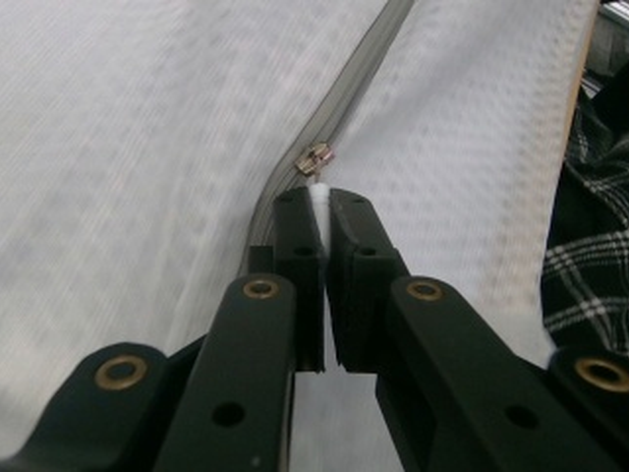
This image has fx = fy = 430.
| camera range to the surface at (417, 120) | 160 mm. |
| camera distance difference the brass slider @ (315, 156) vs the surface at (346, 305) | 44 mm. |
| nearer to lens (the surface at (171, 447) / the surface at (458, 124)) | The surface at (171, 447). |
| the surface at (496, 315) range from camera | 152 mm. |
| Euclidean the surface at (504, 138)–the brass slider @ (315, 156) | 96 mm. |
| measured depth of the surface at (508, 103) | 187 mm. |
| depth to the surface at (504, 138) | 181 mm. |
